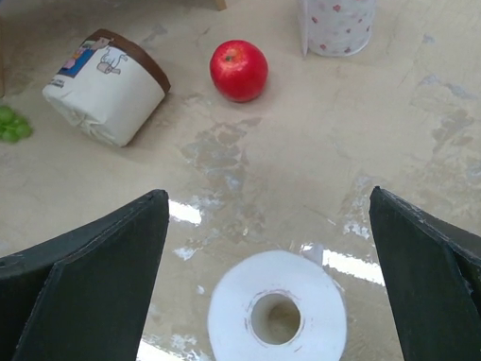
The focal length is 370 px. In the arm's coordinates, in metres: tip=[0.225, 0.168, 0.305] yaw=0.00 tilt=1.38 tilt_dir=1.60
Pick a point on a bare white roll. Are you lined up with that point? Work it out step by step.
Bare white roll: pixel (273, 279)
Going straight down, the gripper lands at: (302, 276)
Gap right in the picture ≈ -0.024 m
Gap up in the picture ≈ -0.001 m
Picture right, in the arm's axes = (cos(yaw), sin(yaw)) = (cos(0.00), sin(0.00)) = (1.000, 0.000)
Picture up, in the arm's axes = (-sin(yaw), cos(yaw)) = (0.000, 1.000)
Move = gap right × picture right + gap up × picture up = -0.024 × (1.000, 0.000) + (-0.001) × (0.000, 1.000) = (-0.024, -0.001) m
Target = tip + move = (0.225, 0.168) + (-0.024, -0.001) = (0.201, 0.167) m
Distance to move = √((-0.024)² + (-0.001)²) = 0.024 m
Lined up (within 0.02 m)? 0.024 ≥ 0.02, so no
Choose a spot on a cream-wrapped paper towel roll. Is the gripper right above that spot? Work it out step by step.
Cream-wrapped paper towel roll: pixel (111, 85)
Going straight down, the gripper lands at: (302, 276)
Gap right in the picture ≈ -0.221 m
Gap up in the picture ≈ 0.229 m
Picture right, in the arm's axes = (cos(yaw), sin(yaw)) = (cos(0.00), sin(0.00)) = (1.000, 0.000)
Picture up, in the arm's axes = (-sin(yaw), cos(yaw)) = (0.000, 1.000)
Move = gap right × picture right + gap up × picture up = -0.221 × (1.000, 0.000) + 0.229 × (0.000, 1.000) = (-0.221, 0.229) m
Target = tip + move = (0.225, 0.168) + (-0.221, 0.229) = (0.004, 0.397) m
Distance to move = √((-0.221)² + 0.229²) = 0.318 m
Lined up (within 0.02 m)? 0.318 ≥ 0.02, so no
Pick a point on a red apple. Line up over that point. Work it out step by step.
Red apple: pixel (239, 65)
Going straight down, the gripper lands at: (302, 276)
Gap right in the picture ≈ -0.070 m
Gap up in the picture ≈ 0.262 m
Picture right, in the arm's axes = (cos(yaw), sin(yaw)) = (cos(0.00), sin(0.00)) = (1.000, 0.000)
Picture up, in the arm's axes = (-sin(yaw), cos(yaw)) = (0.000, 1.000)
Move = gap right × picture right + gap up × picture up = -0.070 × (1.000, 0.000) + 0.262 × (0.000, 1.000) = (-0.070, 0.262) m
Target = tip + move = (0.225, 0.168) + (-0.070, 0.262) = (0.155, 0.430) m
Distance to move = √((-0.070)² + 0.262²) = 0.271 m
Already lined up (within 0.02 m)? 0.271 ≥ 0.02, so no
